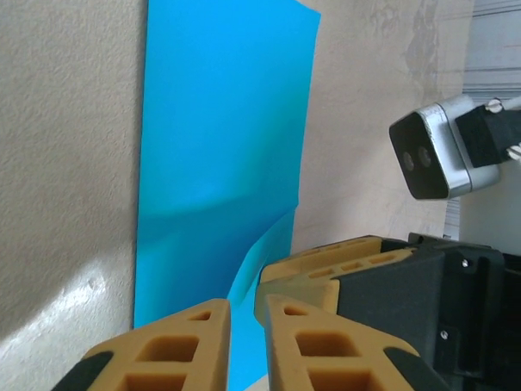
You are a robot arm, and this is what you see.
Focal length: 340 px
Compared with the fingertips, the teal-blue paper located at (231, 46) sits off to the side by 0.5 cm to the left.
For the fingertips to be even with the teal-blue paper located at (231, 46), the arm must advance 6.9 cm.
